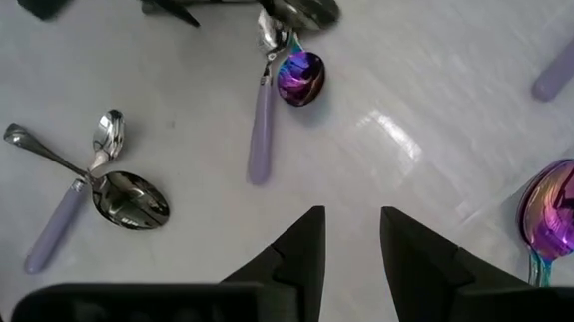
the purple-handled spoon located at (560, 208) offset left or right of the gripper ... right by 14 cm
vertical error from the tool axis to the lilac-handled spoon located at (555, 77), wrist view ... up by 3 cm
forward distance from the fingertips along the approach axis to the purple-handled spoon located at (560, 208) ... 9 cm
fingertip plane to the shiny silver spoon located at (138, 212) ... 15 cm
axial distance tip to the lilac-handled spoon located at (555, 77) ... 16 cm
